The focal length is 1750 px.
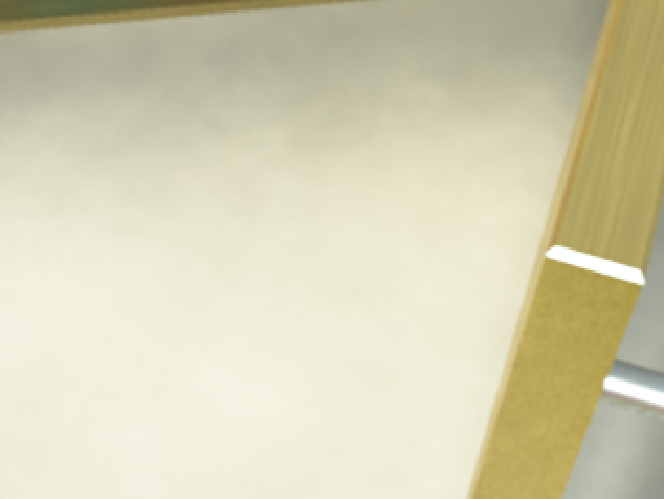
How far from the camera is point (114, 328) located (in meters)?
0.548

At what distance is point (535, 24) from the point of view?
646 millimetres

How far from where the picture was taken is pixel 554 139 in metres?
0.612

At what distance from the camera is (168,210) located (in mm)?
578
